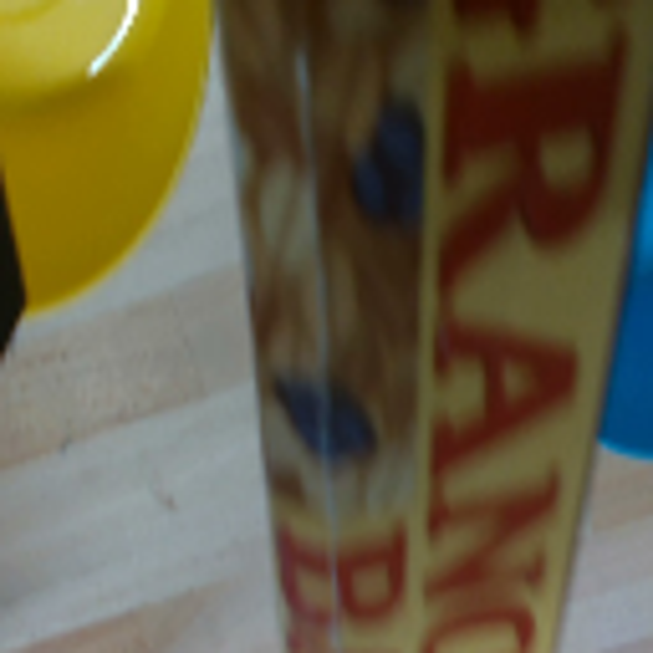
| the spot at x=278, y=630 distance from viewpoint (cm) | 28.5 |
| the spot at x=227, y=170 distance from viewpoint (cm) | 18.6 |
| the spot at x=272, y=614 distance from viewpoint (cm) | 28.0 |
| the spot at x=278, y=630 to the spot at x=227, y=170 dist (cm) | 16.9 |
